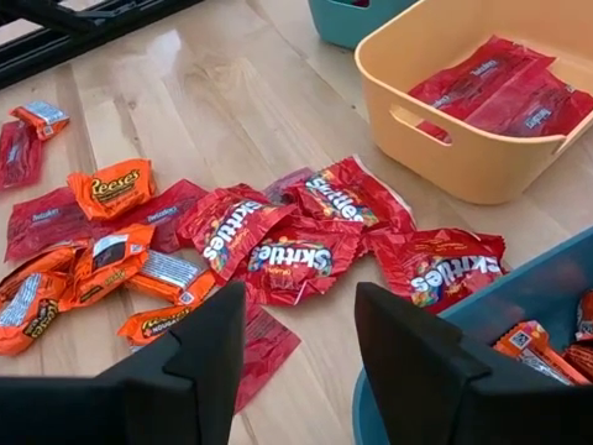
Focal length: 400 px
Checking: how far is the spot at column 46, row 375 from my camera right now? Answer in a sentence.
Relative to the camera, the spot at column 46, row 375 sits at a depth of 26.0cm.
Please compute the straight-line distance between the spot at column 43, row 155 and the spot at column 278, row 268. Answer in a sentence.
The spot at column 278, row 268 lies at a distance from the spot at column 43, row 155 of about 30.0cm.
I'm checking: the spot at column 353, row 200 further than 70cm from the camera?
No
